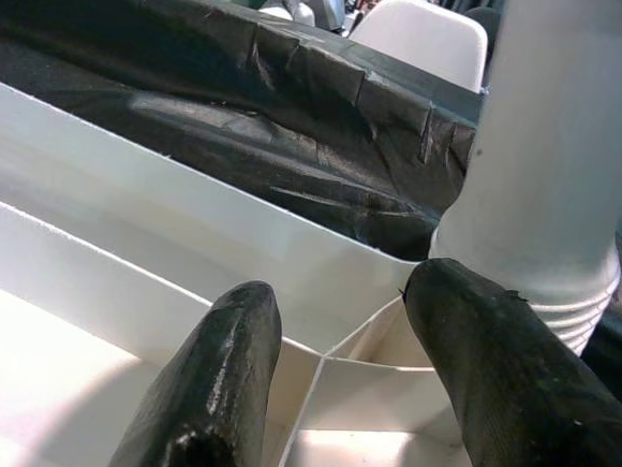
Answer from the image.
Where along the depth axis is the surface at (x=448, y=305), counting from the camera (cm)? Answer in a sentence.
The range from the camera to the surface at (x=448, y=305) is 8.3cm.
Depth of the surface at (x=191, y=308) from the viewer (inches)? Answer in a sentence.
Measured from the camera, the surface at (x=191, y=308) is 6.4in away.
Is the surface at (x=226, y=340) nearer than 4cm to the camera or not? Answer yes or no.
No.
